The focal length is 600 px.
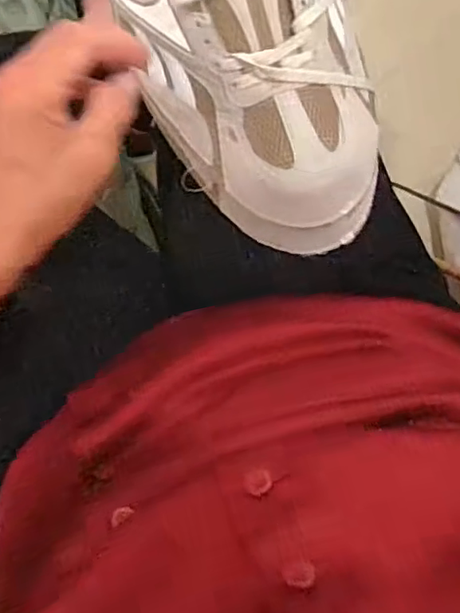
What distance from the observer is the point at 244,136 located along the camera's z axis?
39.3 centimetres

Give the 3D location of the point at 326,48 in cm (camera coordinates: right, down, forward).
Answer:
(6.6, -17.7, 38.0)

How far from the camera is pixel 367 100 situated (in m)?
0.410

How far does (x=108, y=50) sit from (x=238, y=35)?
117 mm

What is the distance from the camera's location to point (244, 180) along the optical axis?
0.404 metres

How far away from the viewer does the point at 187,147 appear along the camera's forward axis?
16.78 inches

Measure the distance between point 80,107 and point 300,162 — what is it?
0.504ft

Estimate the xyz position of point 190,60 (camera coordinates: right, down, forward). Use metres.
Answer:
(-0.026, -0.166, 0.375)

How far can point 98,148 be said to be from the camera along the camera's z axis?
28.3 cm

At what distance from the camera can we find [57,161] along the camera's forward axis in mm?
270

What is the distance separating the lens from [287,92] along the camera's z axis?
1.219ft

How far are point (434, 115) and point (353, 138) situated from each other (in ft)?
1.821

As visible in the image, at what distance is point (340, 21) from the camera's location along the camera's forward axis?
0.398 meters

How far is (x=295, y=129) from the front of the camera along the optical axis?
1.231 feet

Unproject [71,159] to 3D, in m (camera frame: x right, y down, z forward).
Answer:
(-0.074, -0.071, 0.274)
